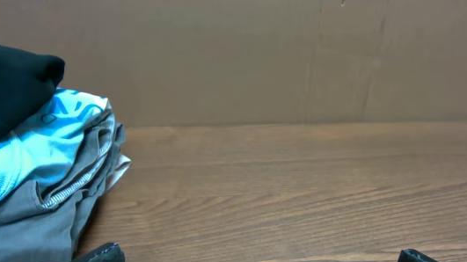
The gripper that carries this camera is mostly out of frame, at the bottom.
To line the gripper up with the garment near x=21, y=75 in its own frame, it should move 25.0 cm to the left and 2.1 cm up.
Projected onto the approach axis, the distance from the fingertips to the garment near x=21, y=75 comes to 23.1 cm.
